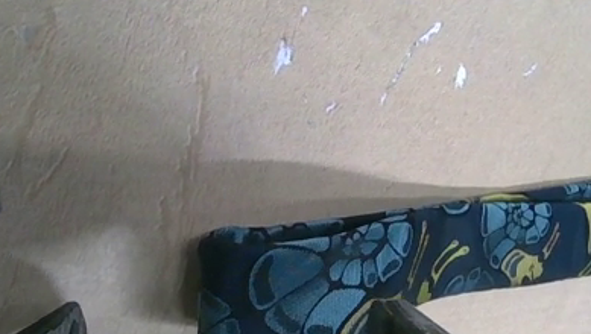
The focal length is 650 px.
### depth check: the surface at [116, 252] vs the surface at [462, 286], which is farther
(a) the surface at [116, 252] (b) the surface at [462, 286]
(b) the surface at [462, 286]

### How far into the scene is the surface at [333, 163], counting from the camera?
(a) 11 inches (b) 7 inches (c) 5 inches
(b) 7 inches

### Find which of the surface at [567, 275] and the surface at [88, 134] lies farther from the camera.
(a) the surface at [88, 134] (b) the surface at [567, 275]
(b) the surface at [567, 275]

### Please report the distance between the lens and the surface at [91, 28].
(a) 5 inches (b) 2 inches
(a) 5 inches

